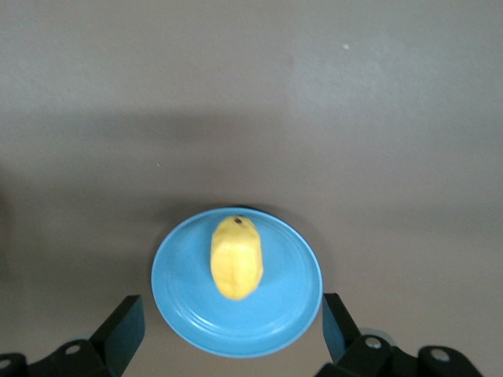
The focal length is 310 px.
Right now, the yellow potato at (236, 249) is 13 cm from the gripper tips.
Relative to where the gripper currently aims, the light-blue plate at (254, 326) lies 1 cm to the right and 13 cm down.
The photo places the light-blue plate at (254, 326) at a depth of 38 cm.
